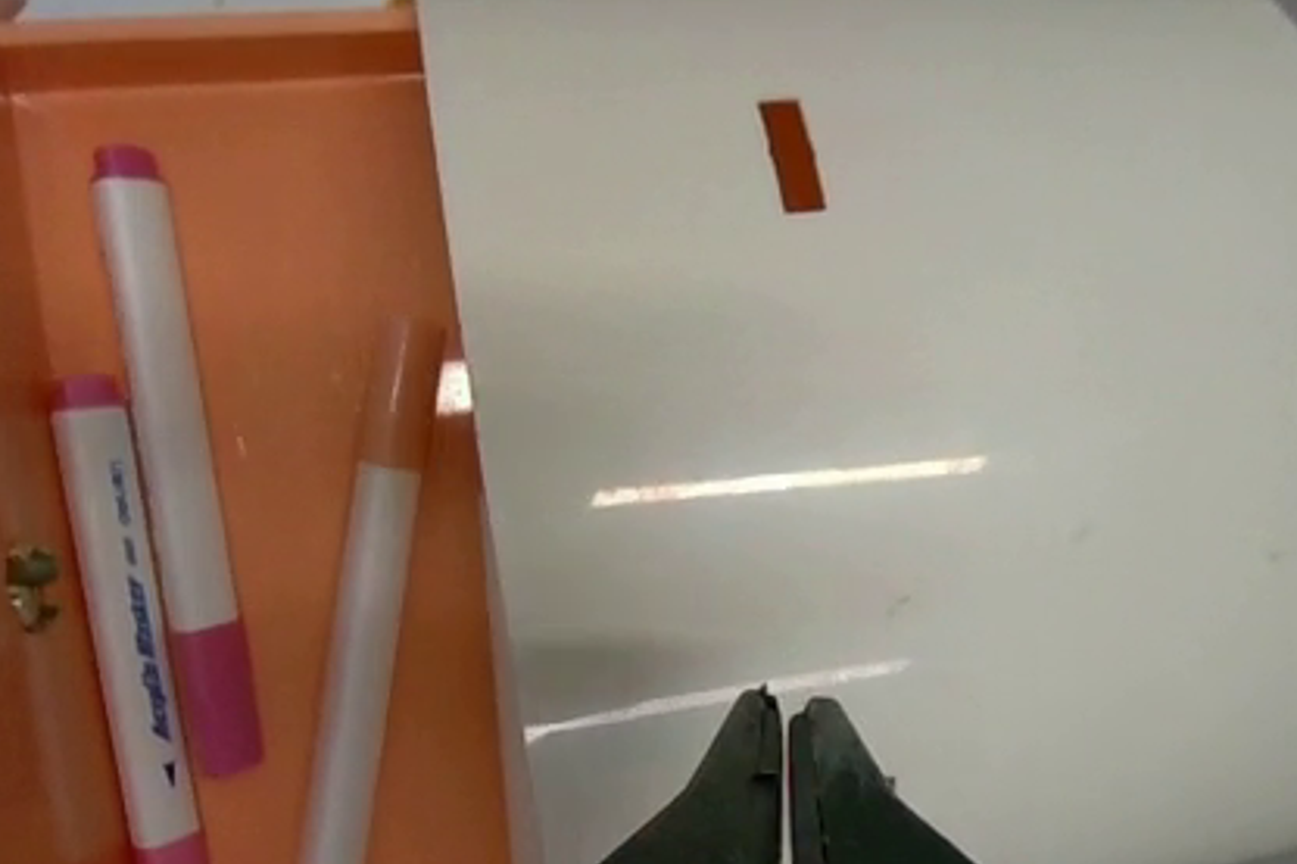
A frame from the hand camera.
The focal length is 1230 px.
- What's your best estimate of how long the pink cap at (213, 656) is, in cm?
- 2.9 centimeters.
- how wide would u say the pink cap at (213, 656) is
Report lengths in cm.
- 1.4 centimeters.
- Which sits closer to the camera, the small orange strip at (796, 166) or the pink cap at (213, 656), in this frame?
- The small orange strip.
